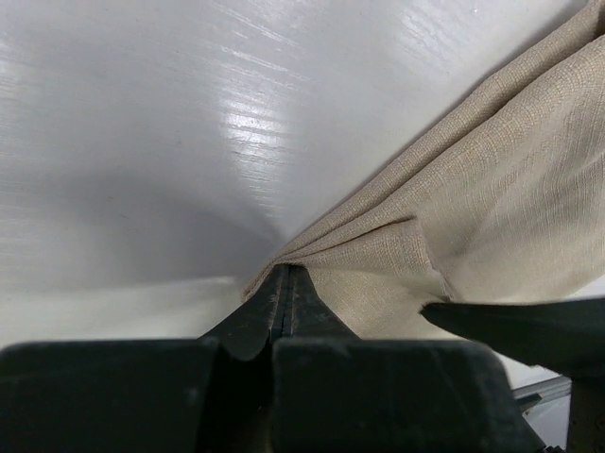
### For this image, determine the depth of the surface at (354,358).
33 millimeters

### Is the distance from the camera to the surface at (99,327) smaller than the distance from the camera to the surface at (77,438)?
No

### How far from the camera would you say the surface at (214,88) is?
96 millimeters

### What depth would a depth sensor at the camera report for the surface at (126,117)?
92 millimeters

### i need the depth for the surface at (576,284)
288 millimeters

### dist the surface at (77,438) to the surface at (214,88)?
86 millimeters

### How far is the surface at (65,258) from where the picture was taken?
110 millimeters

